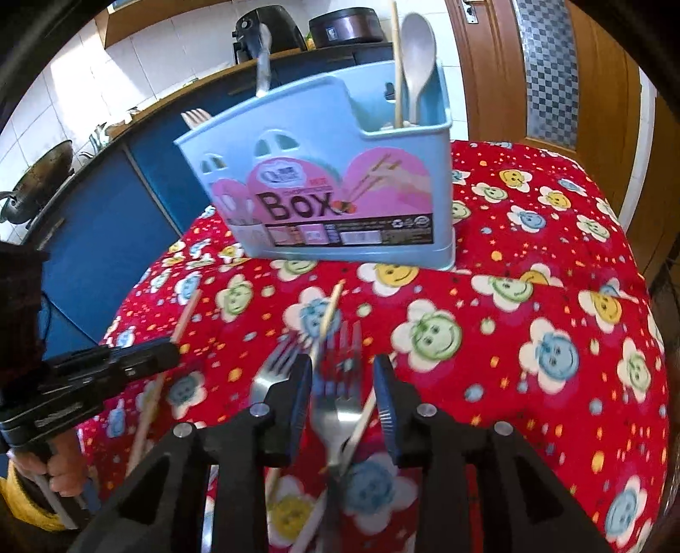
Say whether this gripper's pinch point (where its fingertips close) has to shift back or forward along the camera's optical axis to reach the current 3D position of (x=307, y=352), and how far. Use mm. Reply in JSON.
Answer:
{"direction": "forward", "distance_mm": 25}

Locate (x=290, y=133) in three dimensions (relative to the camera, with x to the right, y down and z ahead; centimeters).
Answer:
(-2.8, -8.8, 12.1)

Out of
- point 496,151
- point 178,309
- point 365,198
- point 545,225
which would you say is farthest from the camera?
point 496,151

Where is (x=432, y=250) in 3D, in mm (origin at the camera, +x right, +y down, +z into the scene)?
(61, -30, 166)

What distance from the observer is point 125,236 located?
447 millimetres

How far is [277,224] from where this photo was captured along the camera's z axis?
0.599 ft

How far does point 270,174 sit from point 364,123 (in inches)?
3.10

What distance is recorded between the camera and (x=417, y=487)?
3.62 inches

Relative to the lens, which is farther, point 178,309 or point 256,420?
point 178,309

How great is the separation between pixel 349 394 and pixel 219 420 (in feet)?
0.281

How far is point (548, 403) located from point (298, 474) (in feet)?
0.436

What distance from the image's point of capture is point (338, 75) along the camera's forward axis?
0.133 m

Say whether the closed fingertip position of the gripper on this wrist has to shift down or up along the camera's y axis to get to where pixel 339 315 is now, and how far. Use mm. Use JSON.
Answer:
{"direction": "up", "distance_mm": 24}

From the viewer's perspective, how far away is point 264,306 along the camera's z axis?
18.4 centimetres

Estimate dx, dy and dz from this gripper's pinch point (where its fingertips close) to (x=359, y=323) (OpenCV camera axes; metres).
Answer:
(0.010, -0.020, 0.029)

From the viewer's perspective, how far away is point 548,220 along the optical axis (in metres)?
0.175

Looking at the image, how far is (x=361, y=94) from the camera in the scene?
141 mm

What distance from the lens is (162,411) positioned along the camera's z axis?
15.3cm

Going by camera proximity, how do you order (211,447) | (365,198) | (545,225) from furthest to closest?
(545,225) > (365,198) > (211,447)

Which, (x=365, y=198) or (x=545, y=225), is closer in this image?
(x=365, y=198)

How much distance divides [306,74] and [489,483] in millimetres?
947

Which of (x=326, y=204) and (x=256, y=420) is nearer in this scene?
(x=256, y=420)

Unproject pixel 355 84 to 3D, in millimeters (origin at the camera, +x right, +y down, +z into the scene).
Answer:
(10, -145, 136)

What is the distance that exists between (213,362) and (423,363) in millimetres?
145

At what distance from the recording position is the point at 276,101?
0.105 meters

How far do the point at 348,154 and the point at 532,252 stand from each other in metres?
0.157

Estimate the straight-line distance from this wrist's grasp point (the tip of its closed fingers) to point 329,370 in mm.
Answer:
20
